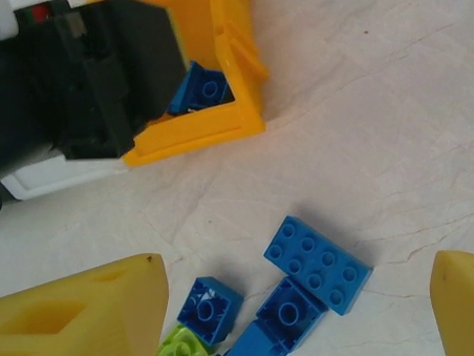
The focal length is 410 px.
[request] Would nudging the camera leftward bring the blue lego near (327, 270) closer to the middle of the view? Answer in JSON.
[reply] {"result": "no"}
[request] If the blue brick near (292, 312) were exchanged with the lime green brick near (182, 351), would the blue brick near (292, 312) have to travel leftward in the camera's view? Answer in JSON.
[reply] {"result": "yes"}
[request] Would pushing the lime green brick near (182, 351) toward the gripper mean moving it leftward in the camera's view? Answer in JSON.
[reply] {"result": "no"}
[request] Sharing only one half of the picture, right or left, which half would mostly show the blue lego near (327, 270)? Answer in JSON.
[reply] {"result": "right"}
